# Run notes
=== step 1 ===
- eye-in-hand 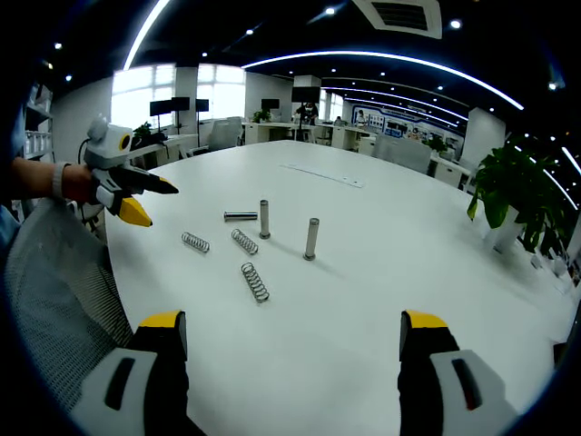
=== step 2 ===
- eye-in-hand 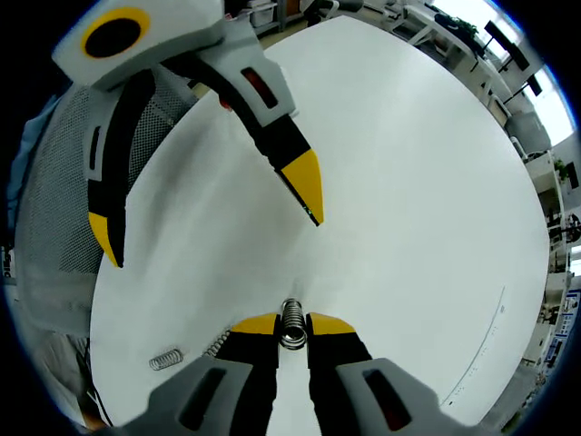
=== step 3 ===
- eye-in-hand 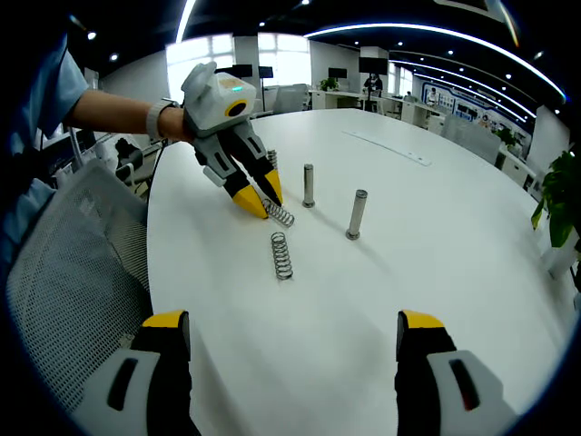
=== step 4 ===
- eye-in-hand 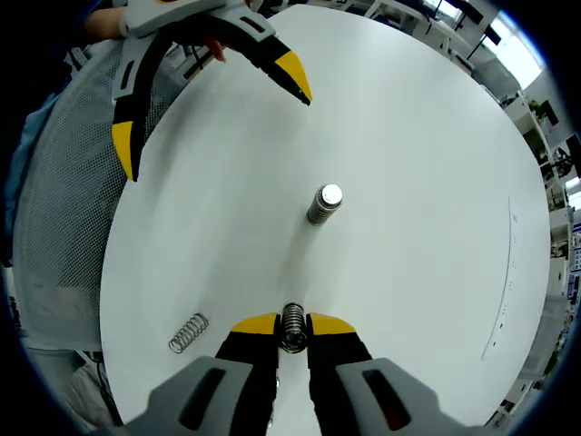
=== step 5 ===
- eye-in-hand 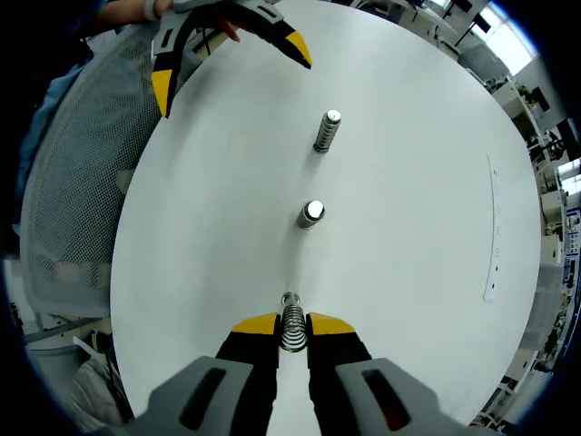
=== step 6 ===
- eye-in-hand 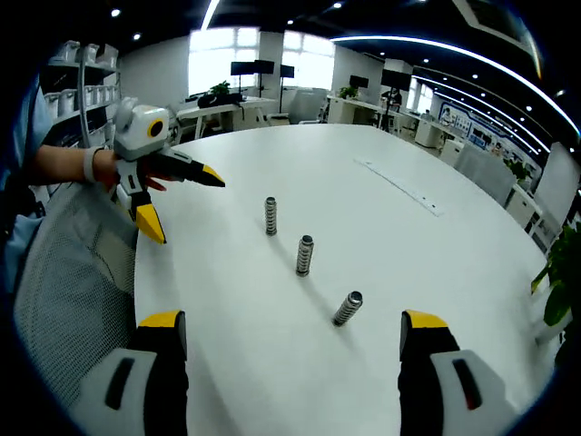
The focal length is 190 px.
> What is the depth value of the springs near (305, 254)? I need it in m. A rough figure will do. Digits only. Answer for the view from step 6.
0.2
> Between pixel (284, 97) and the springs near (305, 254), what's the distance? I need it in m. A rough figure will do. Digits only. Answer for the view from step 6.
5.0
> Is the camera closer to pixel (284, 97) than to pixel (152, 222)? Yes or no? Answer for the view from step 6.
no
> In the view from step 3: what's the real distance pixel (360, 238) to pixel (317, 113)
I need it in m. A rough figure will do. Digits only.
0.8
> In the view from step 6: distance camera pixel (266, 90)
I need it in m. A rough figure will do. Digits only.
3.7
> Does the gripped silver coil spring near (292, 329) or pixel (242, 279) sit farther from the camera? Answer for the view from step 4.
pixel (242, 279)
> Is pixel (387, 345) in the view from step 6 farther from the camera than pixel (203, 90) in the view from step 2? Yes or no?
no
